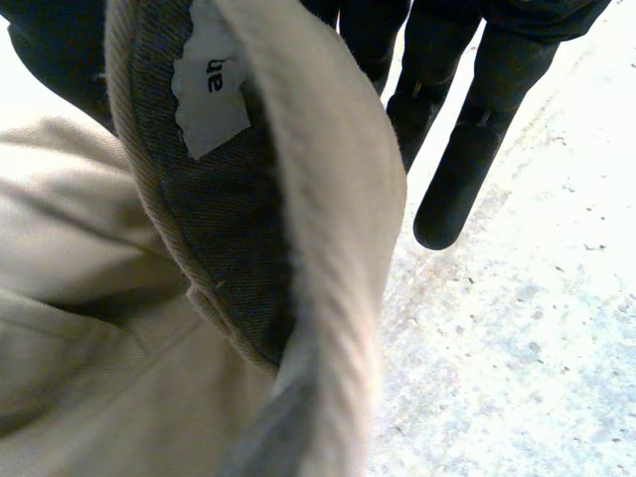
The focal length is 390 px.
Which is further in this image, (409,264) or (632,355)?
(409,264)

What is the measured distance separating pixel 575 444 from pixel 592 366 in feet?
0.35

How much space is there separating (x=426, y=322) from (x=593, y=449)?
0.27 m

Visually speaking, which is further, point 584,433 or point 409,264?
point 409,264

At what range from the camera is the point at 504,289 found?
60.1cm

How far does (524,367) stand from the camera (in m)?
0.57

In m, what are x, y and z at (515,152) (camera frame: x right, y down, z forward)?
(0.328, -0.135, 0.636)

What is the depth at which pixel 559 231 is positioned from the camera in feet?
1.92

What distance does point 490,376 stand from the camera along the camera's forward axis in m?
0.58

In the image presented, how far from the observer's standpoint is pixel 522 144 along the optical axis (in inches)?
24.96

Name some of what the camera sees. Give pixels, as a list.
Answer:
- waistband (298,200)
- white label (208,88)

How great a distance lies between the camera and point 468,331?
610mm

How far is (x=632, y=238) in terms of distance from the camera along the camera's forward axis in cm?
54.4

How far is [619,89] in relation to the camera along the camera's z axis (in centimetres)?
58.8

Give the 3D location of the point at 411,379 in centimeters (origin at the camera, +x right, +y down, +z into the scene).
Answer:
(15.7, 23.2, 63.0)

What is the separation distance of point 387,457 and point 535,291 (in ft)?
1.14

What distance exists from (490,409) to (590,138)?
1.434 ft
